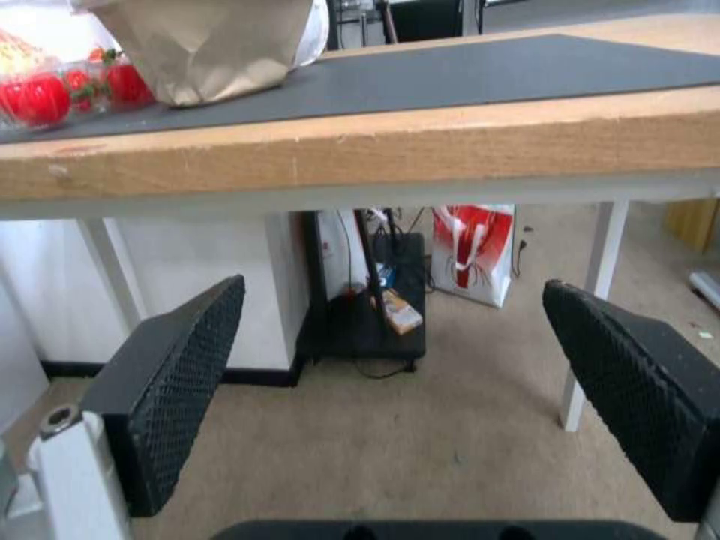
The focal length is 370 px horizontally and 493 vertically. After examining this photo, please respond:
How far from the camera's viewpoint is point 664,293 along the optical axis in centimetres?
132.4

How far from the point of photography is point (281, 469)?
937 mm

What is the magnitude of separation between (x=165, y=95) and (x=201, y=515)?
2.694 feet

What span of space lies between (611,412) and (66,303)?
57.92 inches

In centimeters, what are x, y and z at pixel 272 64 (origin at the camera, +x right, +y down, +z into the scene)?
(-7.7, -13.5, 31.2)

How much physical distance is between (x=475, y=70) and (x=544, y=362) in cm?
101.6

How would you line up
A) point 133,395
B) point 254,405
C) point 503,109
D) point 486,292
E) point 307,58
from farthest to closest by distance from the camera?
point 486,292
point 254,405
point 307,58
point 503,109
point 133,395

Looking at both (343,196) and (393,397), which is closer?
(343,196)

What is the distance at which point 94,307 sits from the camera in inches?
45.21

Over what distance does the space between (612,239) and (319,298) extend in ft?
2.547

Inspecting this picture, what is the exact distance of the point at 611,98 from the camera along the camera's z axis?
17.3cm

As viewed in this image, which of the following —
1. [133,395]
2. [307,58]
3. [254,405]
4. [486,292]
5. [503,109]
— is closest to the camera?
[133,395]

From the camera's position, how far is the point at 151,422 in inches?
2.69

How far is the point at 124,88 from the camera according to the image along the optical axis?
0.324 m

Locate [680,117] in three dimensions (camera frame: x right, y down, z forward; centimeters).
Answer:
(13.2, -4.8, 14.9)

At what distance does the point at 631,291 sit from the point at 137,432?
1.669 metres

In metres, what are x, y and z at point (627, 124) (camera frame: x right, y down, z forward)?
(0.113, -0.047, 0.153)

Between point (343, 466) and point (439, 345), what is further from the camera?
point (439, 345)

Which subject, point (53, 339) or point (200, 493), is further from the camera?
point (53, 339)

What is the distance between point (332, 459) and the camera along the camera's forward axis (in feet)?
3.089

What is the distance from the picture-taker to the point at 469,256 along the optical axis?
1.314 m

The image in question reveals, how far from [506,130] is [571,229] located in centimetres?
186.2

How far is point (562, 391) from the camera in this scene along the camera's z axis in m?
1.039
